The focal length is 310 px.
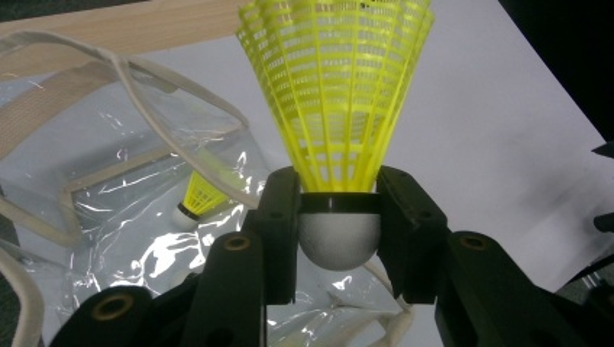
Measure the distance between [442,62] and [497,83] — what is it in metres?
0.105

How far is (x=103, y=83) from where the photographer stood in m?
0.258

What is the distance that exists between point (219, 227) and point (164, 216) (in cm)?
5.8

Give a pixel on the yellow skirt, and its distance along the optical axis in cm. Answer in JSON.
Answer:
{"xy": [336, 87], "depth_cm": 9.1}

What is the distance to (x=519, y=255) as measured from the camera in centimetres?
42.1

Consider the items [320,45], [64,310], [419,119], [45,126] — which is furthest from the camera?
[419,119]

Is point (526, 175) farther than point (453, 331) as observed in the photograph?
Yes

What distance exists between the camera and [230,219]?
342mm

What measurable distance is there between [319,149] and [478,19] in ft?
2.048

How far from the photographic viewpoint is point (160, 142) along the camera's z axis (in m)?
0.350

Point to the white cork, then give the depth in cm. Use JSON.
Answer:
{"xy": [341, 239], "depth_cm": 9.2}

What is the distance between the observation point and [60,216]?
29.6 centimetres

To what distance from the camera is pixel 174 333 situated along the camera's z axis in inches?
2.37

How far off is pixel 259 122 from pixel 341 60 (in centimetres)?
31.2

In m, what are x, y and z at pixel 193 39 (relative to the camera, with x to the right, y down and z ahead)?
(-0.148, -0.175, 0.410)

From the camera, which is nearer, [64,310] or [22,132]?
[22,132]

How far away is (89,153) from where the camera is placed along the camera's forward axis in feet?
1.080

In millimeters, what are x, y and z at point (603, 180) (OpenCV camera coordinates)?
(483, 11, 506)

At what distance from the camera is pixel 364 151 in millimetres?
95
